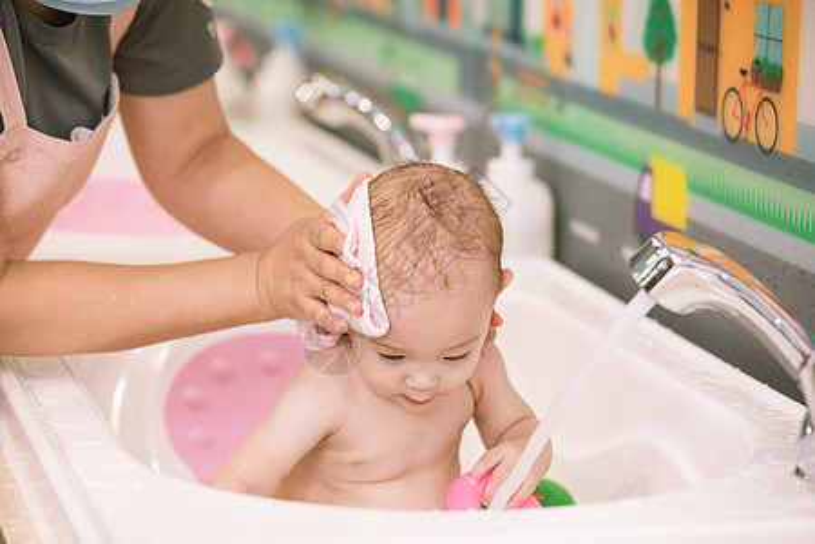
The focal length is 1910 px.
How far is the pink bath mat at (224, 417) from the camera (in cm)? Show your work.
Opposite edges: (294, 334), (182, 462)
Physical span ≈ 17.6 cm
Span in pixels = √((294 - 182)² + (462 - 334)²) = 170 px
Depth = focal length · physical span / span in pixels = 1910 · 17.6 / 170 = 197.7 cm
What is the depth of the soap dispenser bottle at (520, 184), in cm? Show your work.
Opposite edges: (500, 111), (536, 256)
Physical span ≈ 16.1 cm
Span in pixels = √((536 - 500)² + (256 - 111)²) = 149 px
Depth = focal length · physical span / span in pixels = 1910 · 16.1 / 149 = 206.4 cm
